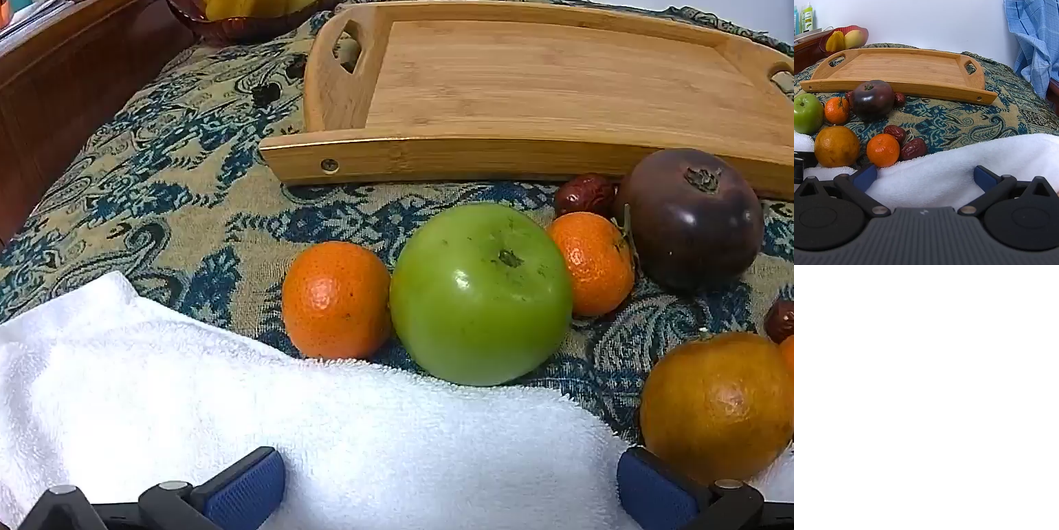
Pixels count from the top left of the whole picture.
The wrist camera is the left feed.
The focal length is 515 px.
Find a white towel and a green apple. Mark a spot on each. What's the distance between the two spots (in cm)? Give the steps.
White towel: at (180, 394), depth: about 15.3 cm
Green apple: at (479, 294), depth: about 14.4 cm
Gap in the image plane: about 10.3 cm
Depth gap = 15.3 - 14.4 = 0.9 cm
Distance = sqrt(gap in the image plane^2 + depth gap^2) = sqrt(10.3^2 + 0.9^2) = 10.3 cm
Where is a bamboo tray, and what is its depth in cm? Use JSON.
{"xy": [544, 82], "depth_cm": 30.2}
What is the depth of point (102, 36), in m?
0.357
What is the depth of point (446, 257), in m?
0.146
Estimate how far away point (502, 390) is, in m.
0.163
